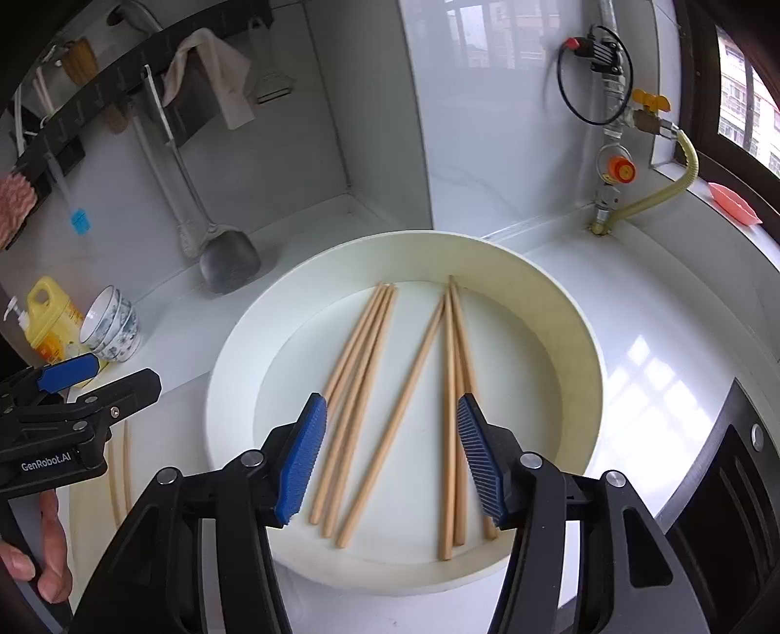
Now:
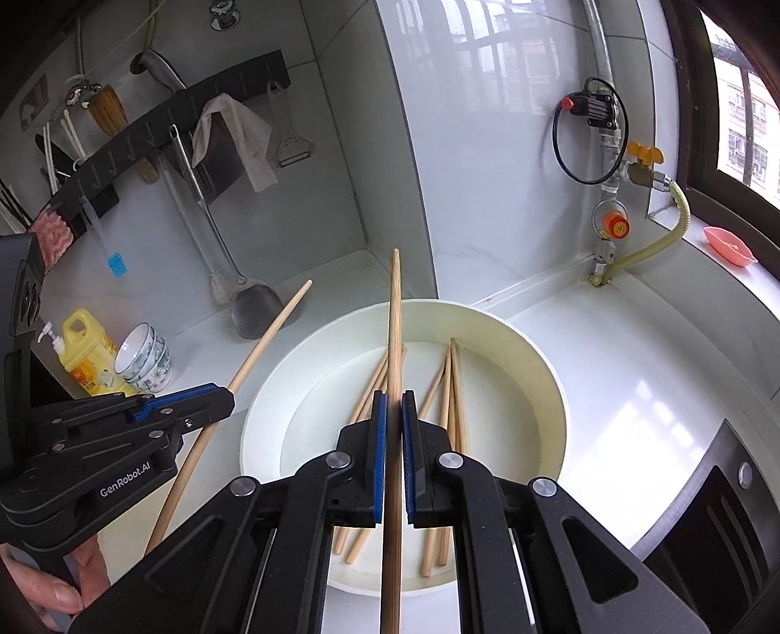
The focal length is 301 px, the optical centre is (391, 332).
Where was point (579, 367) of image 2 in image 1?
[588, 313]
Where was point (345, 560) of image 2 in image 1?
[336, 543]
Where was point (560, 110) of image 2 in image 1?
[564, 51]
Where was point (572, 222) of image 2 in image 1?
[573, 165]
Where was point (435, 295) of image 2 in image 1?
[430, 228]
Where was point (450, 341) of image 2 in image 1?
[448, 279]
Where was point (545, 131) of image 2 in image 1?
[548, 69]
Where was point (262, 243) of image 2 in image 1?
[235, 188]
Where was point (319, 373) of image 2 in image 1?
[297, 319]
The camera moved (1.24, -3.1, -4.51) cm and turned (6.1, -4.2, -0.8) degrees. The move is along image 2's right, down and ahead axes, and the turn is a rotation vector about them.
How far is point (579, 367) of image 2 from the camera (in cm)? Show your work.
Match in image 1: (588, 313)
Lens distortion: too large to triangulate
Depth by eye ≈ 30.6 cm
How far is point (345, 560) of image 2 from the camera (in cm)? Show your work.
Match in image 1: (336, 543)
Lens distortion: too large to triangulate
Depth by eye ≈ 19.5 cm
